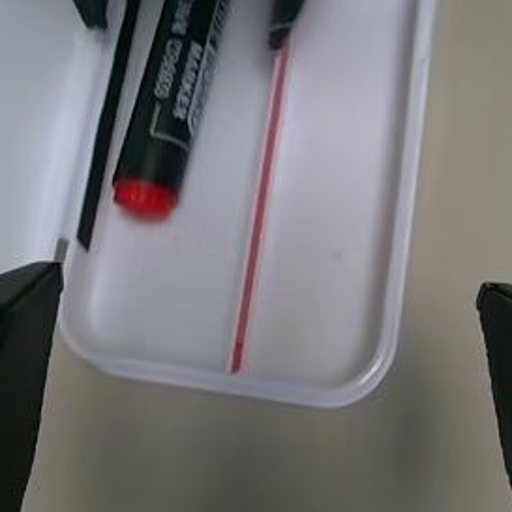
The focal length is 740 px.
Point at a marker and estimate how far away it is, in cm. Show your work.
Position in the image: (165, 122)
Endpoints: (161, 11), (222, 29)
Size in pixels = sqrt((222 - 161)**2 + (29 - 11)**2) = 64 px
Physical size ~ 1.8 cm
Distance = focal length * physical size / size in pixels = 740 * 1.8 / 64 = 20.8 cm
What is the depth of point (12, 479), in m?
0.10
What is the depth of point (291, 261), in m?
0.20
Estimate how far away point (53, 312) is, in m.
0.12
